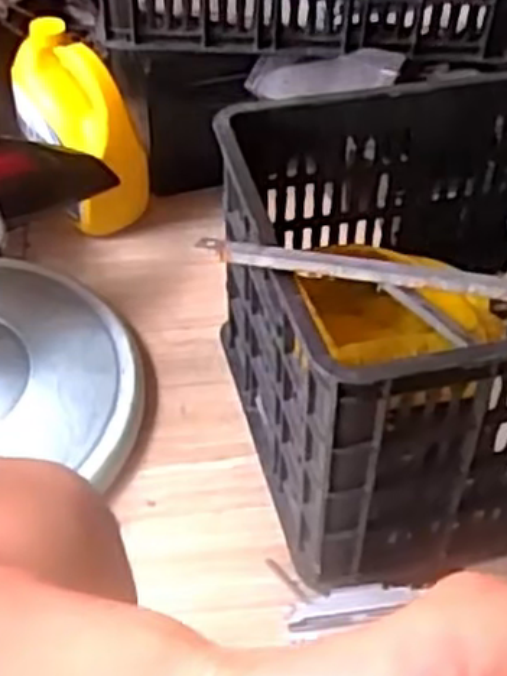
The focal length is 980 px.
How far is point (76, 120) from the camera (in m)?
1.071
